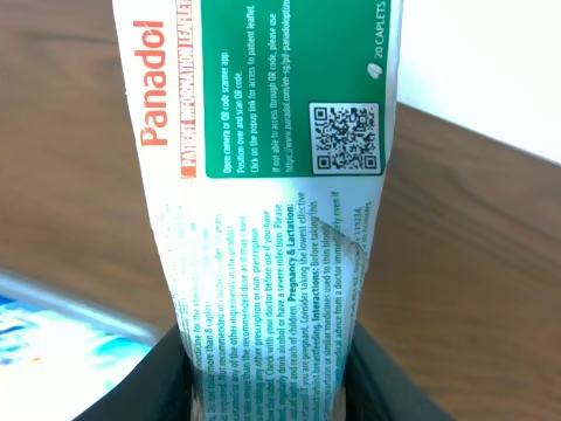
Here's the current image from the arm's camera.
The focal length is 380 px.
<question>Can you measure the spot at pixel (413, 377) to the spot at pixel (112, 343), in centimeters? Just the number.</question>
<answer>26.7</answer>
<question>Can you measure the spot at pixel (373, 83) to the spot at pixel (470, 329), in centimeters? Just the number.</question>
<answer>38.4</answer>
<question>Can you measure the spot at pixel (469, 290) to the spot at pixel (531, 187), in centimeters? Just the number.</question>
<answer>16.1</answer>
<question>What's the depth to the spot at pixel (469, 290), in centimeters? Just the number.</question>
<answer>39.5</answer>
